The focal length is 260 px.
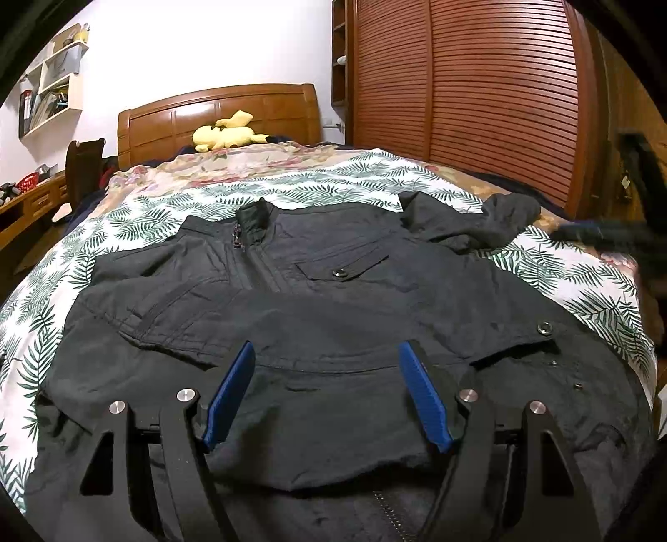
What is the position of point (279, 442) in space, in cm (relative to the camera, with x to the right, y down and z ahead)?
(-2.4, 8.2, 11.2)

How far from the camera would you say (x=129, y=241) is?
1.182 ft

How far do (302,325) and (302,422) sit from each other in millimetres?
83

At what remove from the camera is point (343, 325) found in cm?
19.4

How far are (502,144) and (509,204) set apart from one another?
0.397 meters

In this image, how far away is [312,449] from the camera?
0.107 metres

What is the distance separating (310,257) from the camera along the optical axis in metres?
0.295

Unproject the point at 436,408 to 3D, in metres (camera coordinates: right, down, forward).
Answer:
(0.036, 0.042, 0.072)

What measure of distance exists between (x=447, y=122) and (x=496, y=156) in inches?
9.85

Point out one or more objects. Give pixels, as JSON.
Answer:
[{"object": "bed", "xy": [375, 175]}]

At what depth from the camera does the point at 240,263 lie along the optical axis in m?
0.286

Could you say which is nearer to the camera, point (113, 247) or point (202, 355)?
point (202, 355)

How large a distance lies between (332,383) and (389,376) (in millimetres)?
34

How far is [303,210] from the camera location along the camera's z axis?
40.6cm

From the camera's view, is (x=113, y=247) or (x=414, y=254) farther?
(x=113, y=247)

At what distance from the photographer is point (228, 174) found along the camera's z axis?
0.877 m

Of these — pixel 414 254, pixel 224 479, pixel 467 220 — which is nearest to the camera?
pixel 224 479

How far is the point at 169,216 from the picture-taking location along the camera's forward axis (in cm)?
46.6
